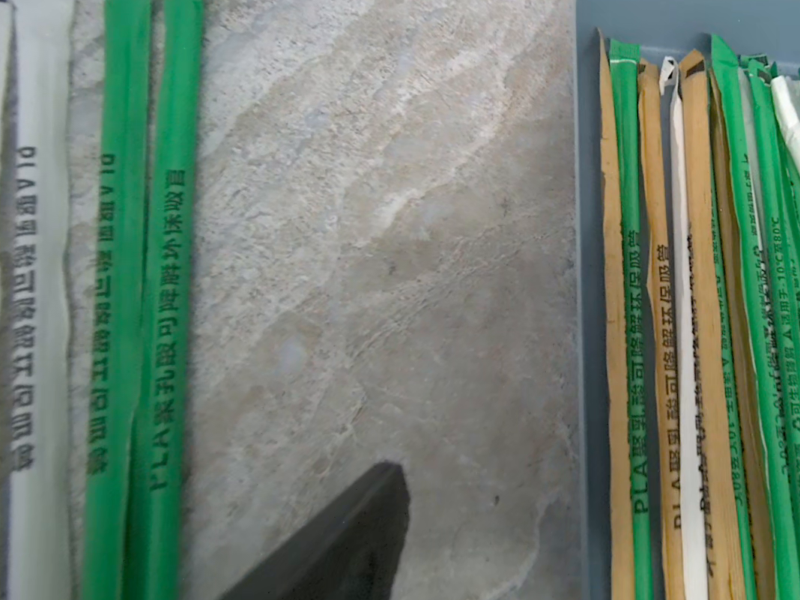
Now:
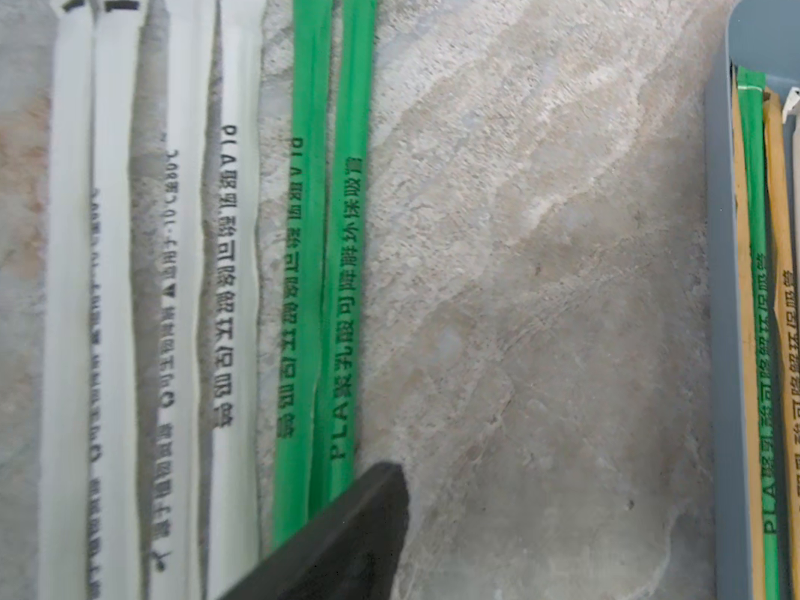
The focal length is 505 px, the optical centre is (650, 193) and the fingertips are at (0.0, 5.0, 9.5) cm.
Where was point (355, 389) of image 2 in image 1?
[181, 414]
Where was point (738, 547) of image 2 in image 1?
[600, 530]
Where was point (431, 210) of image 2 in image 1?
[271, 217]
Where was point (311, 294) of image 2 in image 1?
[127, 318]
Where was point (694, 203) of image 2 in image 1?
[567, 185]
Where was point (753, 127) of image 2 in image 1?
[627, 101]
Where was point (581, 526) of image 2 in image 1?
[441, 527]
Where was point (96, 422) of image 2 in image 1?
out of view
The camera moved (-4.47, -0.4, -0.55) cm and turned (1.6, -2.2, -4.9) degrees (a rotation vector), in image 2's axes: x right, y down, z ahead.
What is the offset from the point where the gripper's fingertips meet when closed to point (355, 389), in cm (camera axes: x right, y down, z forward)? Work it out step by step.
Same point in image 1: (181, 414)
Lens distortion: small
Corrected for the turn = (181, 414) rotated by (-1.6, 2.2, 4.9) degrees = (194, 384)
Shift in x = 194 − 355 = -161 px
Pixels from centre = 194 − 650 = -456 px
Depth = (focal length × move right − pixels from centre × move ahead) / shift = (505 × (-4.47) − (-456) × (-0.55)) / (-161) = (-2257.35 − 250.8) / (-161) = -2508.15 / (-161) = 15.6 cm
Right of the camera ≈ -9.1 cm
Down from the camera ≈ 5.7 cm
From the fingertips = (right, down, depth) − fingertips = (-9.1, 5.7, 15.6) − (0.0, 5.0, 9.5) = (-9.1, 0.7, 6.1) cm
Between the fingers? no
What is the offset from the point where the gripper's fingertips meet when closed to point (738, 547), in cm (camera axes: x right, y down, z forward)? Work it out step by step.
Same point in image 1: (600, 530)
Lens distortion: small
Corrected for the turn = (600, 530) rotated by (-1.6, 2.2, 4.9) degrees = (589, 544)
Shift in x = 589 − 738 = -149 px
Pixels from centre = 589 − 650 = -61 px
Depth = (focal length × move right − pixels from centre × move ahead) / shift = (505 × (-4.47) − (-61) × (-0.55)) / (-149) = (-2257.35 − 33.55) / (-149) = -2290.9 / (-149) = 15.4 cm
Right of the camera ≈ 2.7 cm
Down from the camera ≈ 10.1 cm
From the fingertips = (right, down, depth) − fingertips = (2.7, 10.1, 15.4) − (0.0, 5.0, 9.5) = (2.7, 5.1, 5.9) cm
Between the fingers? no
